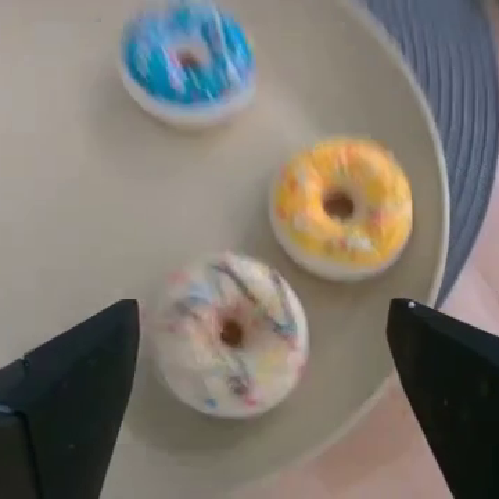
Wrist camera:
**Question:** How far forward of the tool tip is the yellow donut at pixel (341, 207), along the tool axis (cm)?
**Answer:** 5.8 cm.

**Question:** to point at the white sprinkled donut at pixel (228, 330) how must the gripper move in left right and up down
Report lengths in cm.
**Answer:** Left: 1.2 cm, then down: 1.9 cm.

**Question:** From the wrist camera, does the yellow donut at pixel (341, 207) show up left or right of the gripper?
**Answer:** Right.

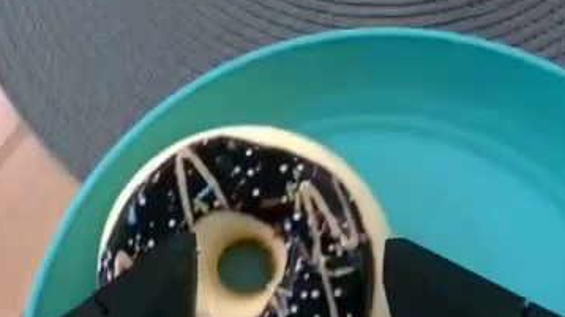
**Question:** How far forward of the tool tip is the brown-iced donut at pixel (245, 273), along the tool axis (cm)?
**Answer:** 2.9 cm.

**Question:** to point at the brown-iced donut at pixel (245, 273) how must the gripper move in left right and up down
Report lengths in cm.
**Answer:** Left: 1.2 cm, then down: 2.1 cm.

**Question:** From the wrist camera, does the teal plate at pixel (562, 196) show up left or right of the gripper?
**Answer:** Right.

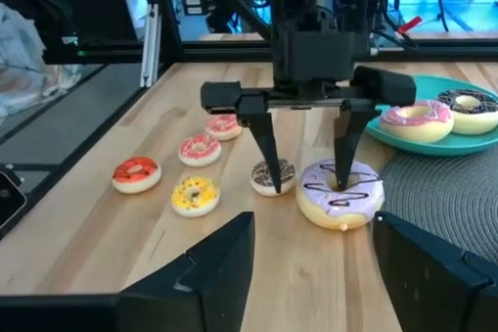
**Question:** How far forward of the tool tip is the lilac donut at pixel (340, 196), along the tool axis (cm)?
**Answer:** 16.4 cm.

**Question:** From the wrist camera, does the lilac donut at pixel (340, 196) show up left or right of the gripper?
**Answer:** Right.

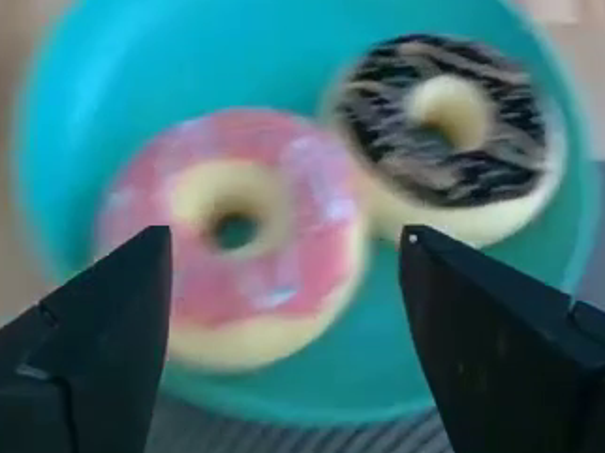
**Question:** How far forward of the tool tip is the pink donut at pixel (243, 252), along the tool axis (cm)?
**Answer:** 5.8 cm.

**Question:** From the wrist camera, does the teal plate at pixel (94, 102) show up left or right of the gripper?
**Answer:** Left.

